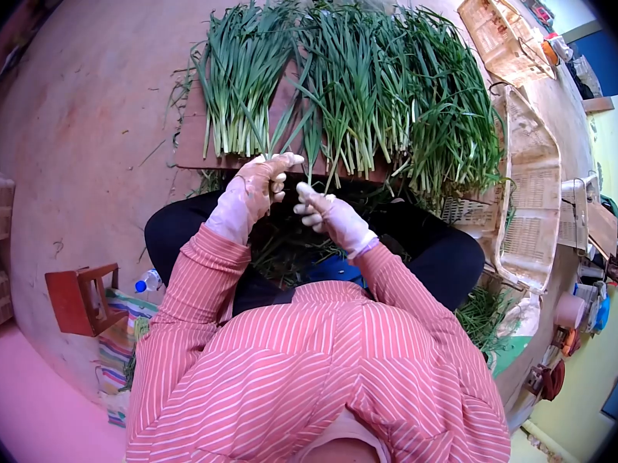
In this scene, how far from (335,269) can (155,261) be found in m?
0.45

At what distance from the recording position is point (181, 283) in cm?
27.8

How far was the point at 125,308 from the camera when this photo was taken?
0.74 metres

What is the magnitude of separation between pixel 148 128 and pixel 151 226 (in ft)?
2.21

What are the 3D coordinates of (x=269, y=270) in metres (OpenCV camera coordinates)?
(-0.130, 0.129, 0.766)

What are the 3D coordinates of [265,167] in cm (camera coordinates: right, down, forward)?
(-6.0, -9.1, 32.1)

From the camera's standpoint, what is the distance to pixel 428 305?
31.5 centimetres

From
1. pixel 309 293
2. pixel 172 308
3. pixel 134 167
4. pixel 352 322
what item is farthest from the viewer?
pixel 134 167

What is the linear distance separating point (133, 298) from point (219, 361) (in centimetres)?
88.9

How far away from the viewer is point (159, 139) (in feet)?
2.35

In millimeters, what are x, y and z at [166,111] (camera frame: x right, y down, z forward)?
(-553, -472, 715)

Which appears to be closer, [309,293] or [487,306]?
[309,293]

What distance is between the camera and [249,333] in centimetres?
20.9

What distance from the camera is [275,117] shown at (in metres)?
0.42

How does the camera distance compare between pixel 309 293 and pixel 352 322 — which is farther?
pixel 309 293

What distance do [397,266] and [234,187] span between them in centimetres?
26.7

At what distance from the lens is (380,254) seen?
14.15 inches

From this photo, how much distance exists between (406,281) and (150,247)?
1.337 ft

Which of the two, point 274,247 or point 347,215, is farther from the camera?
point 274,247

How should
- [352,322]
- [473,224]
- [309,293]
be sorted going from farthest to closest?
[473,224], [309,293], [352,322]

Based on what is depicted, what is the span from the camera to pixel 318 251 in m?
0.66

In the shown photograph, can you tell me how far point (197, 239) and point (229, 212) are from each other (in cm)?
5.7

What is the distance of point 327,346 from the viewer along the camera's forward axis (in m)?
0.20
